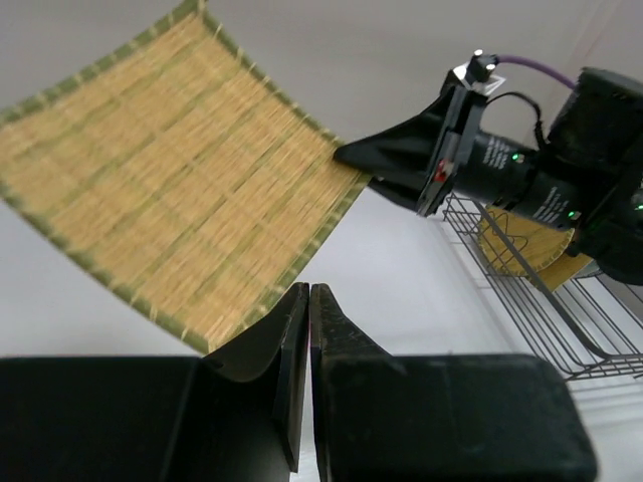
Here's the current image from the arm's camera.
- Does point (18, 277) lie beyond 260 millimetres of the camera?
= yes
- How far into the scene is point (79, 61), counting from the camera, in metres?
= 0.56
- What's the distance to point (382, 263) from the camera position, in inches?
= 25
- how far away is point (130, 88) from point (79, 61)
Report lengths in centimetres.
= 41
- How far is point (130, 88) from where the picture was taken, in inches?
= 10
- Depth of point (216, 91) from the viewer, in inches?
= 11
